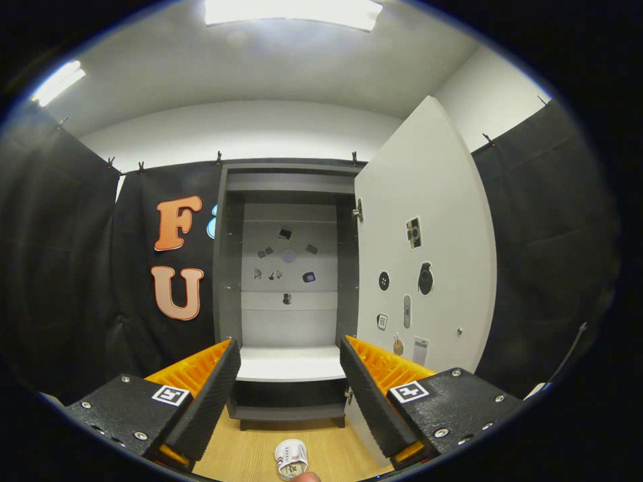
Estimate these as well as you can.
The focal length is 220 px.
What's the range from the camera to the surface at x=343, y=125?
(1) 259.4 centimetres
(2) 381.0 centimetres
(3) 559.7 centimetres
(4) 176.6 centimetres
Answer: (4) 176.6 centimetres
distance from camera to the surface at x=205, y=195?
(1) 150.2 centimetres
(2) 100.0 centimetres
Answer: (2) 100.0 centimetres
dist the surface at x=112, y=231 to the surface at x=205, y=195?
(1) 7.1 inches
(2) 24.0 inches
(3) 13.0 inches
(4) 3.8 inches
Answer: (2) 24.0 inches
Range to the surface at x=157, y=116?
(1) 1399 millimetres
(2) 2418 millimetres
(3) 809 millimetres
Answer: (1) 1399 millimetres
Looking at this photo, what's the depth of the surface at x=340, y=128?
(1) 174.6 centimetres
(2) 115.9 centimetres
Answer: (1) 174.6 centimetres
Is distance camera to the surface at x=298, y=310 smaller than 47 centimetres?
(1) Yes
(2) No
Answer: (2) No
